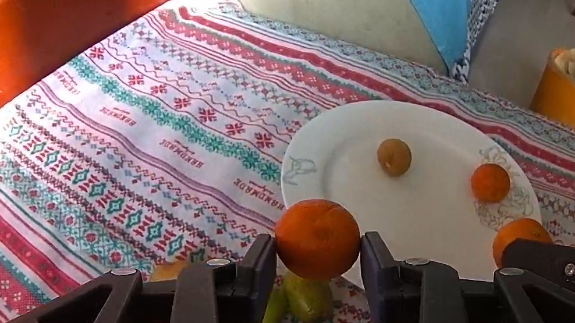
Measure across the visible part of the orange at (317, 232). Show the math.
Physical size ≈ 2.7 cm
Edges: (317, 199), (317, 279)
Apparent size = 279 − 199 = 80 px
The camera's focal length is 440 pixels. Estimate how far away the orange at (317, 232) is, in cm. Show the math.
Distance = focal length × physical size ÷ apparent size = 440 × 2.7 ÷ 80 = 14.8 cm
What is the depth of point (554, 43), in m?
1.554
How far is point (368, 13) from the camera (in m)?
0.448
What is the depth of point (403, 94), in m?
0.417
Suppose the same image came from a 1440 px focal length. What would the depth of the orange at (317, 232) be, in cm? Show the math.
Distance = focal length × physical size ÷ apparent size = 1440 × 2.7 ÷ 80 = 48.6 cm
